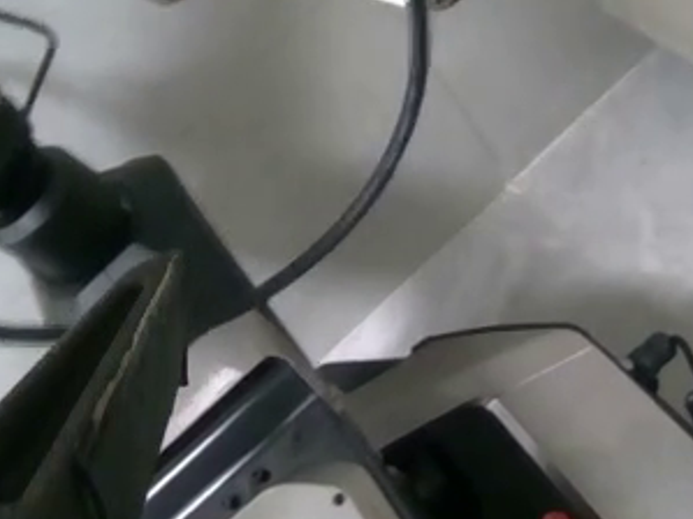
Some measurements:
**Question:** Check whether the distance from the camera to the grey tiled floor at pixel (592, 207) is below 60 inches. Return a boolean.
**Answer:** true

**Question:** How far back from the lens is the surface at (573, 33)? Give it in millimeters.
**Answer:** 884 millimeters

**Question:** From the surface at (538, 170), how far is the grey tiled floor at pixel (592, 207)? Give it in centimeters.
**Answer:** 9.6 centimeters

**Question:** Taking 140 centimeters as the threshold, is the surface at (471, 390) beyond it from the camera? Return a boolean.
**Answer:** false

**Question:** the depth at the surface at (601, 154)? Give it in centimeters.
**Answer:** 91.7 centimeters

